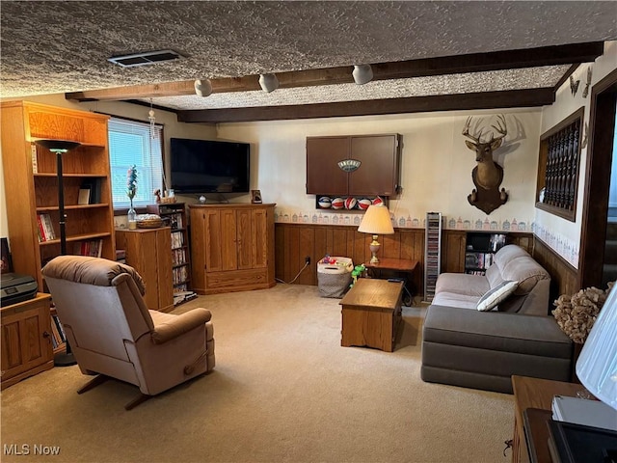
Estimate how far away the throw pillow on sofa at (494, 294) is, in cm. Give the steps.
Edges: (478, 310), (515, 280)
Actual size ≈ 37.9 cm
Size in pixels = √((515 - 478)² + (310 - 280)²) = 48 px
Focal length ≈ 400 px
Depth = focal length · actual size / size in pixels = 400 · 37.9 / 48 = 315.8 cm
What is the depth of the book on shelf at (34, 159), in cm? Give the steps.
Edges: (33, 144), (35, 174)
Actual size ≈ 24.8 cm
Size in pixels = √((35 - 33)² + (174 - 144)²) = 30 px
Depth = focal length · actual size / size in pixels = 400 · 24.8 / 30 = 330.7 cm
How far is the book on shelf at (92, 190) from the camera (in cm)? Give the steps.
Edges: (90, 177), (90, 204)
Actual size ≈ 26.5 cm
Size in pixels = 204 - 177 = 27 px
Depth = focal length · actual size / size in pixels = 400 · 26.5 / 27 = 392.6 cm
